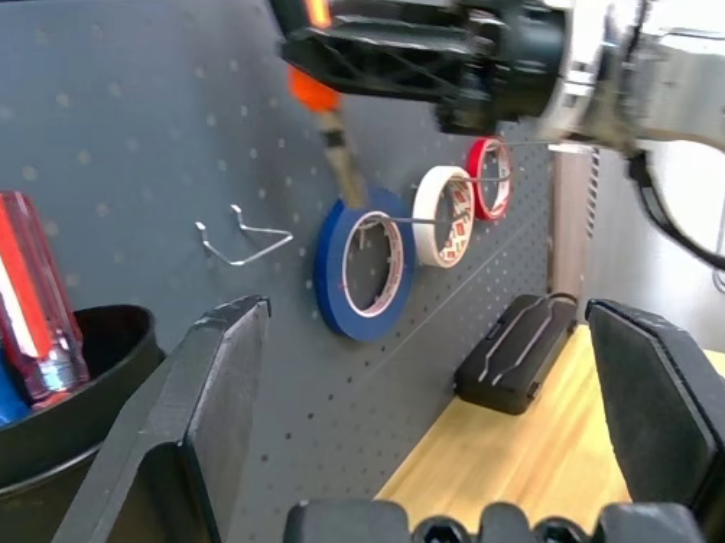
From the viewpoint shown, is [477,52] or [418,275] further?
[418,275]

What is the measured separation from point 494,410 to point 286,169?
367 millimetres

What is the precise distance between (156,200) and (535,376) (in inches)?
17.25

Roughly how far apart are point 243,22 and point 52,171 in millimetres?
136

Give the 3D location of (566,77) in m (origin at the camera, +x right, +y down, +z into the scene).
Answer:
(0.099, -0.094, 0.274)

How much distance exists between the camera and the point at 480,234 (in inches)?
23.85

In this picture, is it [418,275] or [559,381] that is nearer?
[418,275]

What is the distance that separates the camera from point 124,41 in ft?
0.88

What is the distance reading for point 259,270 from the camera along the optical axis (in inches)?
13.99

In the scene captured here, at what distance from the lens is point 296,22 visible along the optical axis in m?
0.27

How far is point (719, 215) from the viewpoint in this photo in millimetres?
970

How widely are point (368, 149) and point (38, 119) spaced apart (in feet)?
0.77

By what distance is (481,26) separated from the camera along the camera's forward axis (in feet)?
0.88

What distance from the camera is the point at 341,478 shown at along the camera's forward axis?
455 mm

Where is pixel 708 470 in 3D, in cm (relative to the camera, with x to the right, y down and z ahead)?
(4.8, 2.7, 7.6)

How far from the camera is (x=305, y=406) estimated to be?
407 mm

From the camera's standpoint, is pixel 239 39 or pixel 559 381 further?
pixel 559 381

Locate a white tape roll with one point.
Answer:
[438,214]
